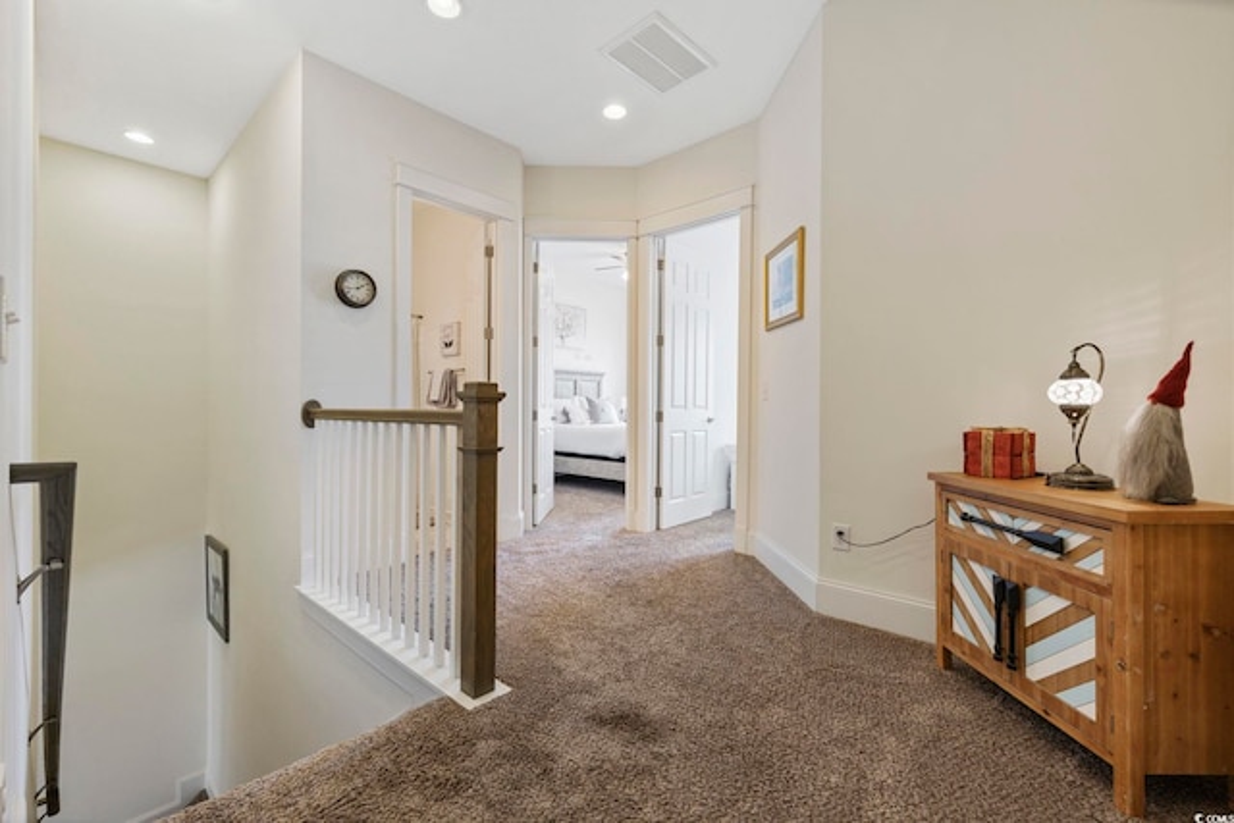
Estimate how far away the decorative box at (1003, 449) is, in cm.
171.4
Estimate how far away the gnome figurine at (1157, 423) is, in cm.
127.1
